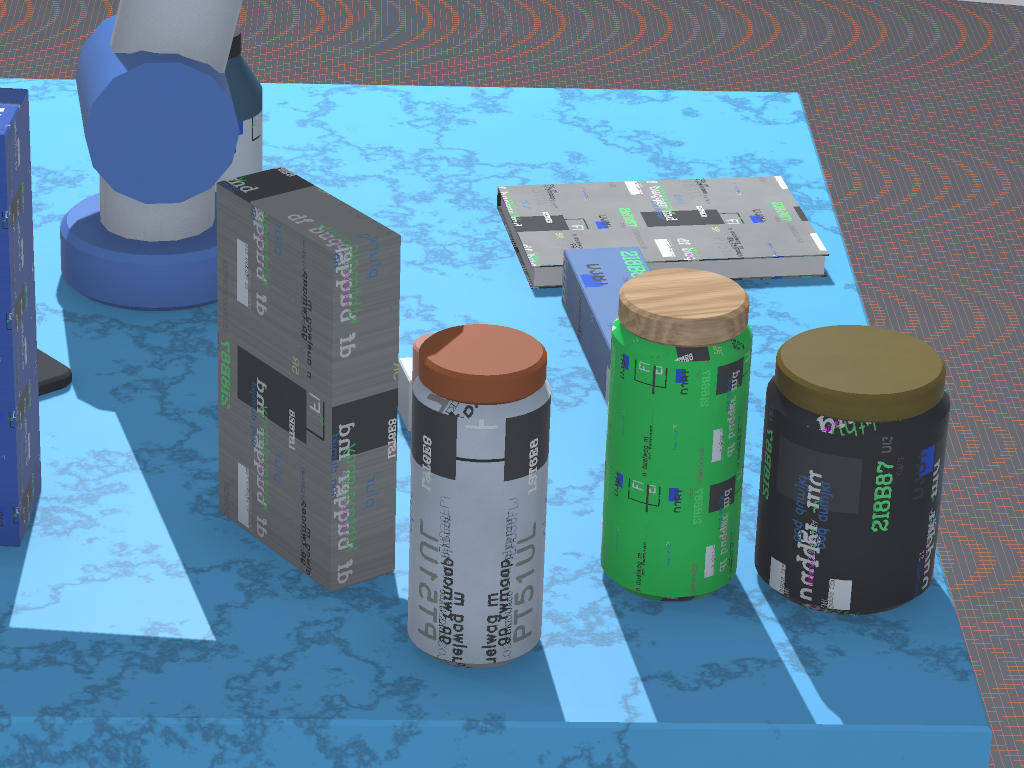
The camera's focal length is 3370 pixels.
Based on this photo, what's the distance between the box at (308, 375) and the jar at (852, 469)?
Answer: Somewhere around 26 cm.
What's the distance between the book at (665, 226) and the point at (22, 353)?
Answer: ~51 cm
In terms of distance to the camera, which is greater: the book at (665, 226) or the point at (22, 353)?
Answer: The book at (665, 226) is the more distant one.
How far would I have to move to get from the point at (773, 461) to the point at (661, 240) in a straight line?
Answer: About 40 cm.
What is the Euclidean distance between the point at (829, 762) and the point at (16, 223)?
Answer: About 46 cm apart.
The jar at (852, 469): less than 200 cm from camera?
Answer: yes
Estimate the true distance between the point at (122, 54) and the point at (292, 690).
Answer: They're about 48 cm apart.
